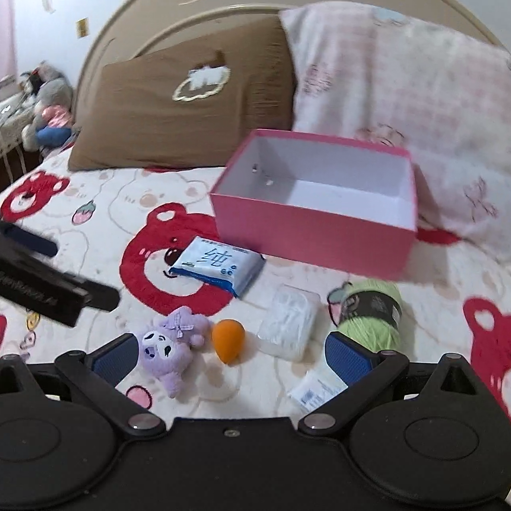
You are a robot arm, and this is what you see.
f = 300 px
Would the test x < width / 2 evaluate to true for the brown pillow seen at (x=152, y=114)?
Yes
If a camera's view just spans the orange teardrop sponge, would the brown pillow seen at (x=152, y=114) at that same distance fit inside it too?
No
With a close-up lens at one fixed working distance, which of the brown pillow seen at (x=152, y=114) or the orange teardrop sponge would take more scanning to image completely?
The brown pillow
